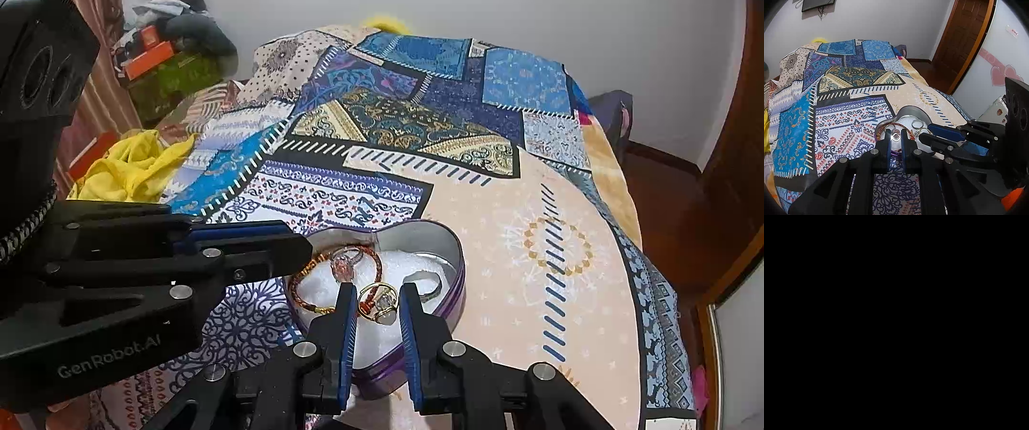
Operator: Between the point at (x=829, y=113) and the point at (x=930, y=41), how much farther out is the latter in mm? Tell me briefly.
Robot: Something like 1458 mm.
Operator: For this image, determine the depth of the patchwork bedspread at (x=843, y=116). Measure in mm. Tell me briefly.
Robot: Estimated at 186 mm.
Operator: Give the depth of the point at (x=839, y=147) relative to the camera. Measure in mm. Tell me briefly.
Robot: 144 mm.
Operator: Work out how far the point at (x=852, y=90) is from the camera's viewpoint. Measure in mm. Tell me briefly.
Robot: About 223 mm.
Operator: Now find how far the point at (x=898, y=45) is from the patchwork bedspread at (x=843, y=116). Measure in mm. Answer in a sentence.
Robot: It's about 1441 mm.
Operator: How far does the camera sit from the point at (x=849, y=166) in mm? Tell me briefly.
Robot: Looks like 62 mm.
Operator: does the point at (x=898, y=45) exceed 3000 mm in distance from the camera
Robot: no
